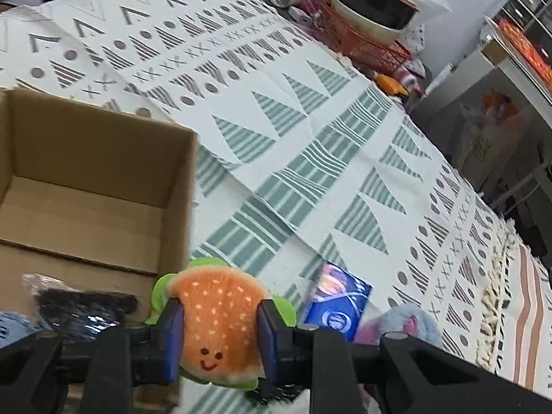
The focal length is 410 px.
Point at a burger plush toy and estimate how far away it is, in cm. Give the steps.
Pixel: (219, 323)
Edge pixels: (182, 373), (244, 272)
Span in pixels = sqrt((244 - 182)**2 + (373 - 272)**2) = 119 px
Actual span ~ 4.4 cm
Distance from the camera = focal length * actual span / span in pixels = 410 * 4.4 / 119 = 15.2 cm
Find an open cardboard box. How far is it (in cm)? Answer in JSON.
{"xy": [96, 155], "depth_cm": 30.5}
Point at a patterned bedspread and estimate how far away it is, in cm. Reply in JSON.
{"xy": [281, 111], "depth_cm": 50.6}
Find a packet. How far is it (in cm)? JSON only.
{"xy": [338, 299], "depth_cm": 33.6}
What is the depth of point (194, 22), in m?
0.549
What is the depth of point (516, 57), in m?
0.511
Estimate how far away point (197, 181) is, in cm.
38.8
